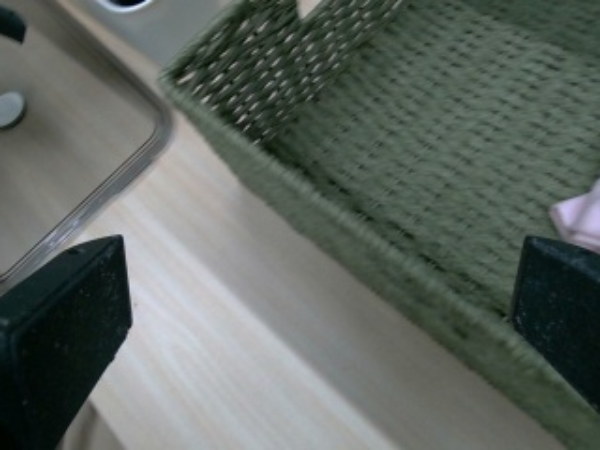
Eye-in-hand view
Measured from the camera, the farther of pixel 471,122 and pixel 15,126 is pixel 15,126.
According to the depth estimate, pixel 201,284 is 0.276 m from the camera.
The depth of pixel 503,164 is 0.262 m.
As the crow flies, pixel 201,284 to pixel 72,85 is 0.228 m.
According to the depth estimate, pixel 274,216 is 0.283 m from the camera.
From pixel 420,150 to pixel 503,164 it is 0.051 m.
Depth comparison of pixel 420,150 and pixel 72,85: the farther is pixel 72,85.
